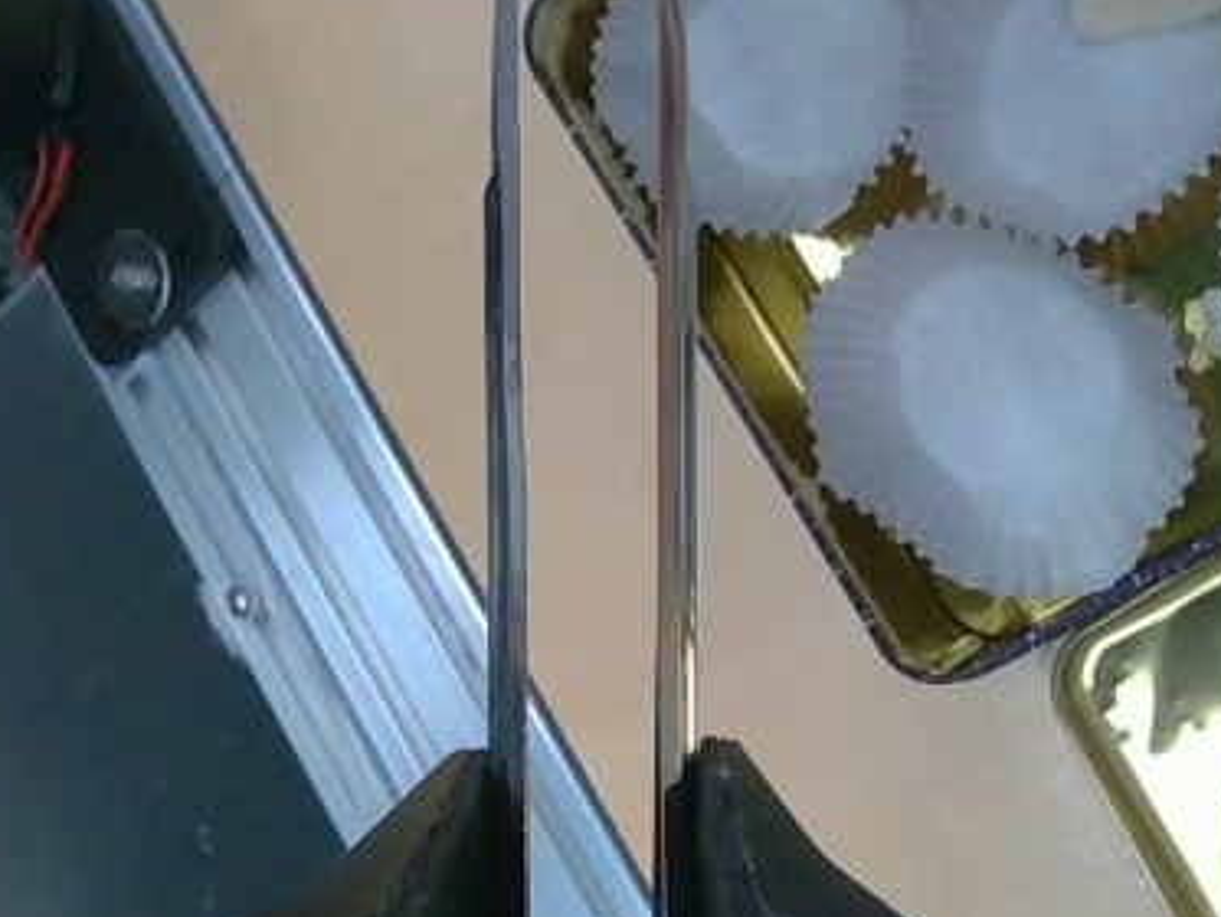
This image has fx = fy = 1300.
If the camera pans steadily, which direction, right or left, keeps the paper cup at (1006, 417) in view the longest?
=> right
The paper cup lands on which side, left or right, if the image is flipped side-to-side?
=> left
